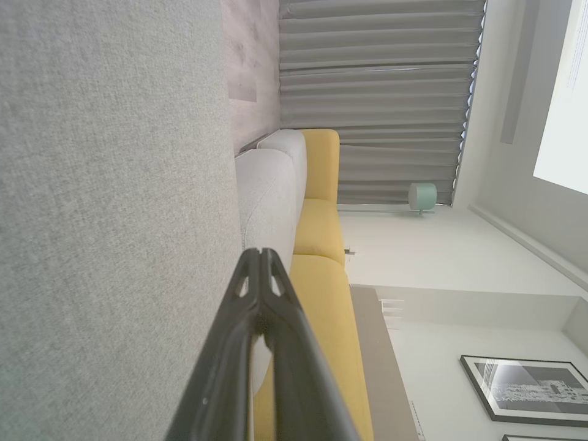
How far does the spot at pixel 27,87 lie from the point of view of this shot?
That's 10.0 cm.
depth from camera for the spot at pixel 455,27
Estimated at 312.3 cm.
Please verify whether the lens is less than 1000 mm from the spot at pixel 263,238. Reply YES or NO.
YES
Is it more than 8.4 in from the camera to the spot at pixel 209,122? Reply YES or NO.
YES
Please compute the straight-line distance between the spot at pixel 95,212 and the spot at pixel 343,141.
The distance is about 357.5 cm.
